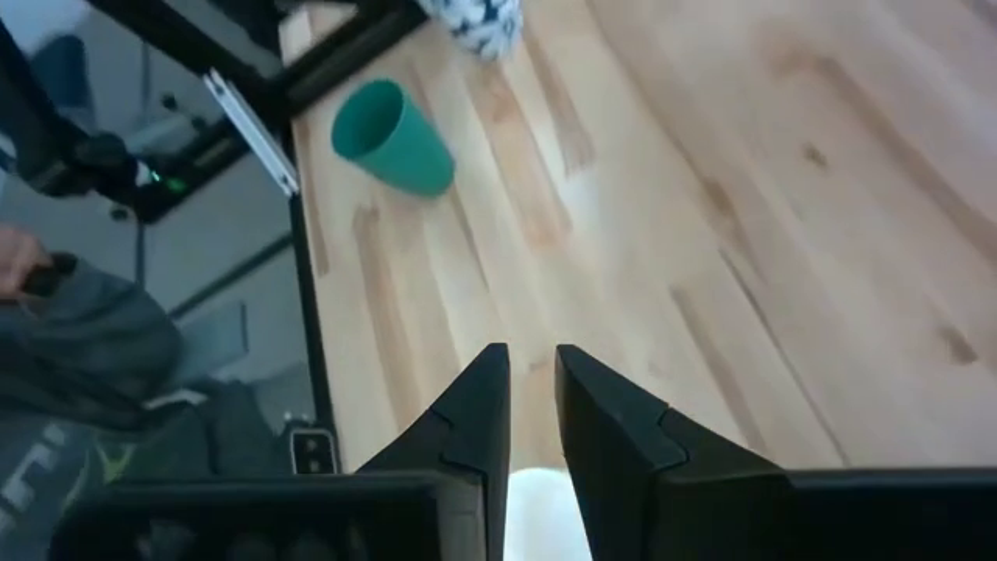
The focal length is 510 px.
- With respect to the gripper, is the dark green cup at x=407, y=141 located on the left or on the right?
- For the dark green cup at x=407, y=141, it's left.
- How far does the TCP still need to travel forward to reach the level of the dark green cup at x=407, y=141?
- I'd say 32.8 cm.
